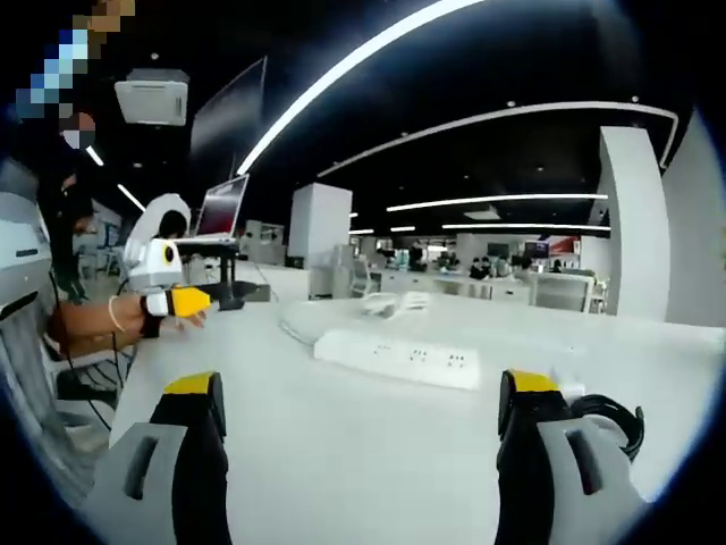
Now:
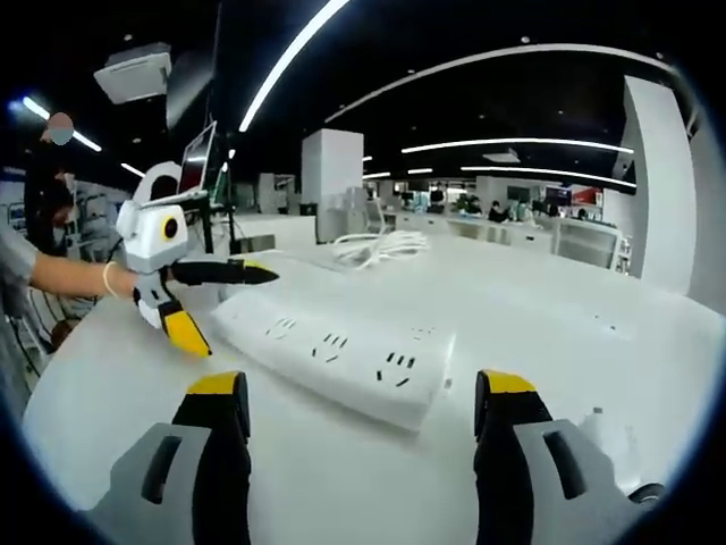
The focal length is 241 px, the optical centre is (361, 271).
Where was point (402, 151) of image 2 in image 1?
[387, 209]
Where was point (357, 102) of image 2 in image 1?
[350, 160]
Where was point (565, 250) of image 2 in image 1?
[542, 301]
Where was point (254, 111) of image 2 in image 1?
[253, 160]
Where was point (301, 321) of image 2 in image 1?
[392, 347]
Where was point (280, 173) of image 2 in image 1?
[269, 222]
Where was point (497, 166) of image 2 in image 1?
[477, 223]
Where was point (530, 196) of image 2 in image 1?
[509, 252]
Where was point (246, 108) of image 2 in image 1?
[245, 155]
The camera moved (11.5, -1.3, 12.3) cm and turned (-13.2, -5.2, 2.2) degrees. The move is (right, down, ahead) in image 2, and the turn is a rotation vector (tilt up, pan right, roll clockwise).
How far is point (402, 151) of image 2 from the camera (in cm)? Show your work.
Match in image 1: (387, 209)
Lens distortion: too large to triangulate
Estimated depth ≈ 501.7 cm
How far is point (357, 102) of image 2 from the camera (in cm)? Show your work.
Match in image 1: (350, 160)
Lens distortion: too large to triangulate
Estimated depth ≈ 323.0 cm
